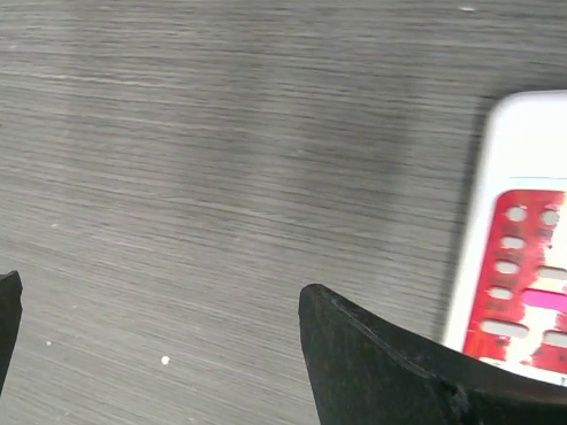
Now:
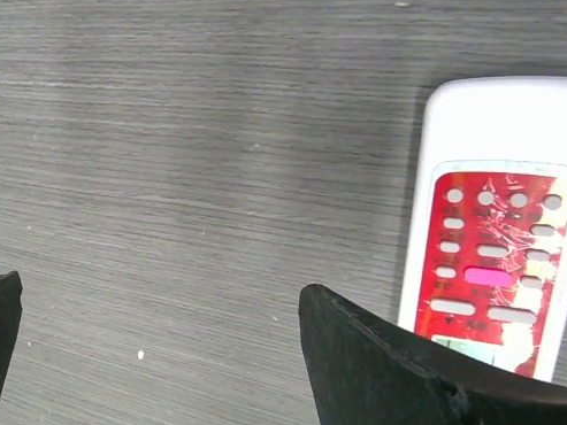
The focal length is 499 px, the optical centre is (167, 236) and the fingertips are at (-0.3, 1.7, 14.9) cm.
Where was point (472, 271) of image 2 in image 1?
[529, 294]
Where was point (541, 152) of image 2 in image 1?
out of view
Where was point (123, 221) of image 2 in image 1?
[154, 223]
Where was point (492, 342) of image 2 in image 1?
[547, 369]
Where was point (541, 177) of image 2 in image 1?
out of view
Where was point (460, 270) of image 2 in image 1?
[517, 292]
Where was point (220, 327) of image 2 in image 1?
[250, 337]
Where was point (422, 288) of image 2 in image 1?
[473, 309]
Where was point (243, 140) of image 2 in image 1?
[286, 146]
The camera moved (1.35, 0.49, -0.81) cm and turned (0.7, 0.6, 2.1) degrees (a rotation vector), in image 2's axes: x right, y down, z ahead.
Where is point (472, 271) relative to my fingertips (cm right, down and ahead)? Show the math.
In image 1: (529, 294)
Lens distortion: small
Corrected for the turn = (529, 294) rotated by (-0.7, -0.6, -2.1) degrees = (524, 287)
Shift in x = 524 - 472 = 52 px
Pixels from centre = 524 - 167 = 357 px
Depth = (focal length · move right - pixels from centre · move ahead) / shift = (499 · 1.35 - 357 · (-0.81)) / 52 = (673.65 - (-289.17)) / 52 = 962.82 / 52 = 18.5 cm
Right of the camera = (x - centre x) · depth / focal length = (472 - 167) · 18.5 / 499 = 11.3 cm
Down from the camera = (y - centre y) · depth / focal length = (271 - 236) · 18.5 / 499 = 1.3 cm
From the fingertips = (right, down, depth) - fingertips = (11.3, 1.3, 18.5) - (-0.3, 1.7, 14.9) = (11.6, -0.4, 3.6) cm
If I closed now, would that point be between the fingertips? no
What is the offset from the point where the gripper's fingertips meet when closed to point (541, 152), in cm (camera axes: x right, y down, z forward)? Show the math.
In image 1: out of view, so can't triangulate
Estimated depth ≈ 16.2 cm
Right of the camera ≈ 12.3 cm
Down from the camera ≈ -2.8 cm
From the fingertips = (right, down, depth) - fingertips = (12.3, -2.8, 16.2) - (-0.3, 1.7, 14.9) = (12.6, -4.5, 1.3) cm
If I closed now, would that point be between the fingertips? no
